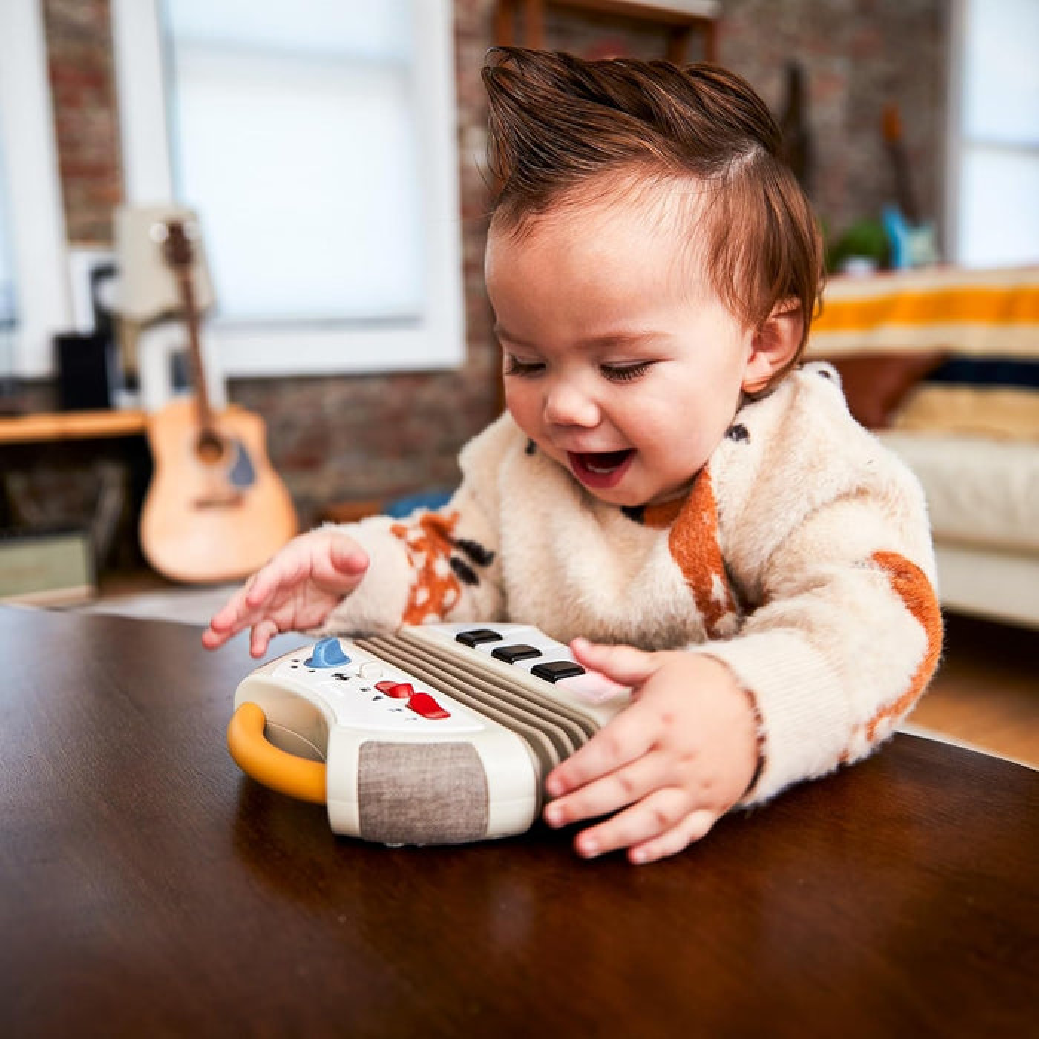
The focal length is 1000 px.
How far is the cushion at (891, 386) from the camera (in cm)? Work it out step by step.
Endpoints: (831, 361), (941, 361)
Physical size ≈ 25.8 cm
Size in the image = 941 - 831 = 110 px
Distance from the camera = focal length · physical size / size in the image = 1000 · 25.8 / 110 = 234.5 cm
